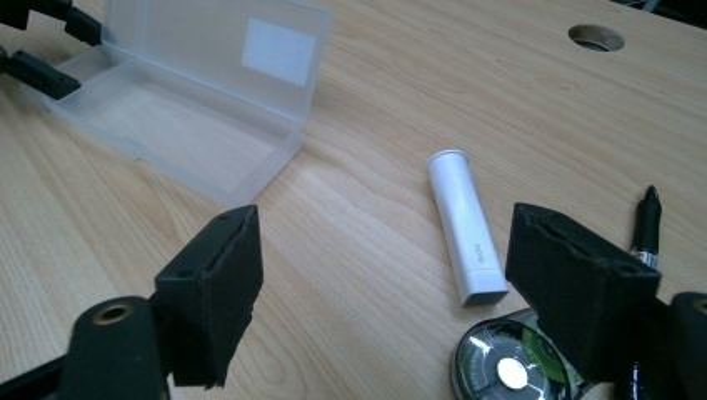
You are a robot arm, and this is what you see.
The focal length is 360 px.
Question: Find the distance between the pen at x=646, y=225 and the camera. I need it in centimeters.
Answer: 20.5 centimeters

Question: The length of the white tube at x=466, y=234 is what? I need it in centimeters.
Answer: 9.0 centimeters

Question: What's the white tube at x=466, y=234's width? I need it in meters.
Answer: 0.023 meters

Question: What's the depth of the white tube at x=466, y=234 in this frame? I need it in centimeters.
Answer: 18.9 centimeters

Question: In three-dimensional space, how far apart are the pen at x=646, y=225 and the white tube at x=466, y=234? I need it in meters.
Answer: 0.110 meters

